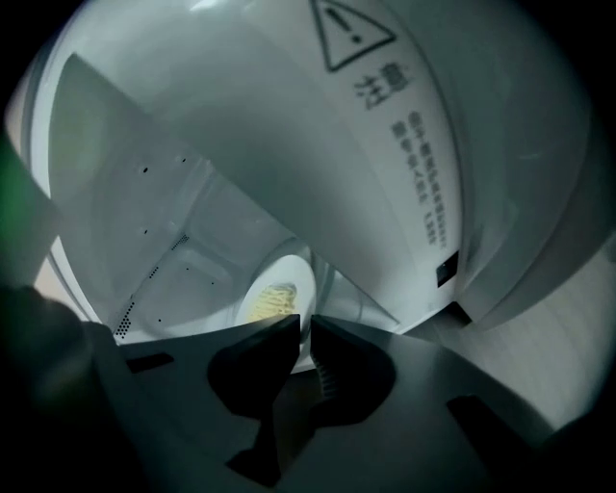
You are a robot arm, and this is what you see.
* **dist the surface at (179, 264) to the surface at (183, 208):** 140mm
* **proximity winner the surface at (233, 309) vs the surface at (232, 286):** the surface at (233, 309)
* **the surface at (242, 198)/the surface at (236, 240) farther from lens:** the surface at (236, 240)
